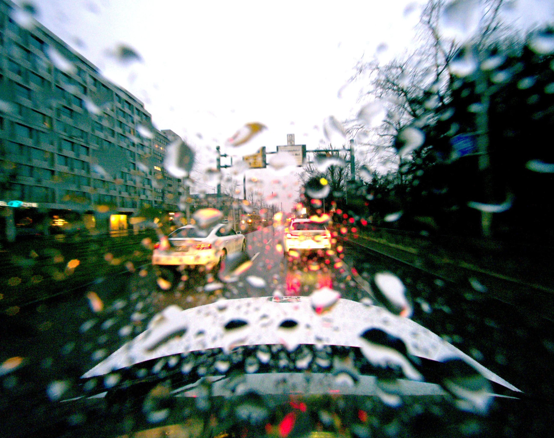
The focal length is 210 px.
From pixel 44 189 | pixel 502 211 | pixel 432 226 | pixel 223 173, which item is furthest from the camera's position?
pixel 44 189

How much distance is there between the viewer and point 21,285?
4.87 m

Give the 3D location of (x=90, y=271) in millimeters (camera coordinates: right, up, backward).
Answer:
(-5335, -1497, -5807)

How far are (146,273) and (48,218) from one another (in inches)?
1782

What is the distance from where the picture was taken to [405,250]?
8.23 meters

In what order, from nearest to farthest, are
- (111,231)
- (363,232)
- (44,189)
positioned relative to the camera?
1. (363,232)
2. (44,189)
3. (111,231)

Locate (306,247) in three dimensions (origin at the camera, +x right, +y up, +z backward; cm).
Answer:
(89, -99, -713)

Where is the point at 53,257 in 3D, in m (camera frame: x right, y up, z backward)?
(-9.18, -1.59, -8.38)

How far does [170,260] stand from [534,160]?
1048cm

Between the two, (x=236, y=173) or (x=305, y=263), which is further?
(x=236, y=173)

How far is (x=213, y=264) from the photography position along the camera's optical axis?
526cm

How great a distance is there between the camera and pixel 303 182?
54.9 feet

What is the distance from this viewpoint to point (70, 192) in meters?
35.7

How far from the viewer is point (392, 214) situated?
1257 cm

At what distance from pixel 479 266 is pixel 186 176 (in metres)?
13.2

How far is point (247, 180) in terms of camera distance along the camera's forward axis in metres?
16.9

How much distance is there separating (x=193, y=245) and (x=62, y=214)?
4780 centimetres

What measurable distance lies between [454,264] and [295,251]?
4549 millimetres

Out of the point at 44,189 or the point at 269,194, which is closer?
the point at 269,194

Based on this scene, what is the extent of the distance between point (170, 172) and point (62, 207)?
3711 cm

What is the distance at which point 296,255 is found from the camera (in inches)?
278

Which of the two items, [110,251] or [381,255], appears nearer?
[381,255]

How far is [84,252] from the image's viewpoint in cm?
974
